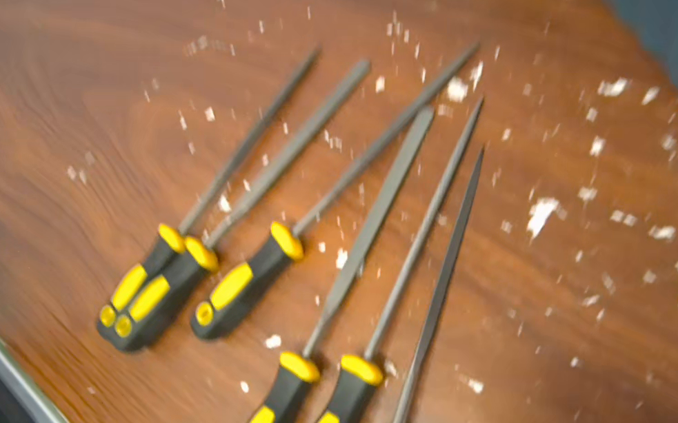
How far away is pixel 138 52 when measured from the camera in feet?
1.105

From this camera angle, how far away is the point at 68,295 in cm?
28.8

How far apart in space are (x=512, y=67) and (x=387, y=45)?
0.214ft

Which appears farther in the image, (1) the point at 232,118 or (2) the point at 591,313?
(1) the point at 232,118

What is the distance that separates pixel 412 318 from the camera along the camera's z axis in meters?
0.188

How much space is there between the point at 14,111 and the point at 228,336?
267mm

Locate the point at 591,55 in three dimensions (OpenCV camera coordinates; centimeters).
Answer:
(10.5, -6.0, 19.2)

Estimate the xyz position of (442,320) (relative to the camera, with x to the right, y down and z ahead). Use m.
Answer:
(0.043, 0.042, 0.181)

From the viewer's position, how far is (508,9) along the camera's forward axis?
0.218 m

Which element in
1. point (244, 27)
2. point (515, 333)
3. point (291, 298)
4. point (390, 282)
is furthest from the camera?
point (244, 27)

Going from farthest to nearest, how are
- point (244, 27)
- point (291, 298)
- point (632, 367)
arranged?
point (244, 27)
point (291, 298)
point (632, 367)

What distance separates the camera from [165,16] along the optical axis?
33.6 centimetres

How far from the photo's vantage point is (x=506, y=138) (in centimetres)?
19.6

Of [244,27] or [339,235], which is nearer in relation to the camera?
[339,235]

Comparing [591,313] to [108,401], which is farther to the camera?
[108,401]

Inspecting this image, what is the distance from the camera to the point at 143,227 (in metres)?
0.279

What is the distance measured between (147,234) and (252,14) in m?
0.134

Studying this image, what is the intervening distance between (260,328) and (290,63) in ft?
0.446

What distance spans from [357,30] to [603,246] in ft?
0.526

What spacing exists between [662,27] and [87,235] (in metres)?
0.305

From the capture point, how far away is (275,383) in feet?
0.638

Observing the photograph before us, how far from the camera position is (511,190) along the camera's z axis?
0.187m

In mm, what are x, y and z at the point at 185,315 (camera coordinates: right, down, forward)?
(-78, 51, 244)
